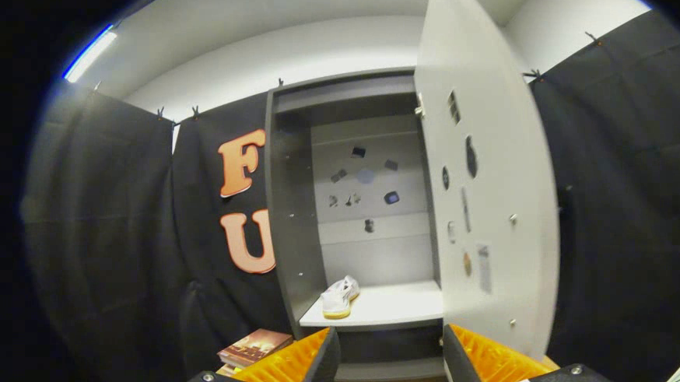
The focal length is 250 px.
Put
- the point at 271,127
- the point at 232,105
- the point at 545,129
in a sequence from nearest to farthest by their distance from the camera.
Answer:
the point at 271,127 < the point at 545,129 < the point at 232,105

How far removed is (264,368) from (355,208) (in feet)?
2.306

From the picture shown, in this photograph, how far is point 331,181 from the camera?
0.815 metres

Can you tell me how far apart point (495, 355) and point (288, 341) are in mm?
861

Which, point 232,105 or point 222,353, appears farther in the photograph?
point 232,105

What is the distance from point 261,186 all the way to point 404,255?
671 millimetres

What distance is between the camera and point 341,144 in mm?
826

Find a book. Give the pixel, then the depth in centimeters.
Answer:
(254, 346), 67.3 centimeters

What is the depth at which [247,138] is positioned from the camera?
1097 millimetres

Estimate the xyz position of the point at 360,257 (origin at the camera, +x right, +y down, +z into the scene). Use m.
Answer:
(0.060, 0.233, 0.760)

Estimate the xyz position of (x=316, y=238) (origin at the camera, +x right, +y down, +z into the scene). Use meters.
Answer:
(-0.074, 0.160, 0.754)

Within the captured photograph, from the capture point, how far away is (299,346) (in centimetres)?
11.3

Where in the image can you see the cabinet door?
[487,183]

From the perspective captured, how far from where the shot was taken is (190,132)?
1171 mm

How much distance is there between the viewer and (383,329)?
66.6 cm

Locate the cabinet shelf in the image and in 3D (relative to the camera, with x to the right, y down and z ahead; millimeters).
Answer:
(386,307), at (97, 303, 516)

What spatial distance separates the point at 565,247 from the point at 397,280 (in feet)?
2.287

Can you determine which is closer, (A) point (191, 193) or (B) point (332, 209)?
(B) point (332, 209)

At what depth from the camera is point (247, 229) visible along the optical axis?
104.2 cm

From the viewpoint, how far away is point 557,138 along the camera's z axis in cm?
75.7

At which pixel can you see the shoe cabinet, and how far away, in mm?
(355, 206), 785 mm
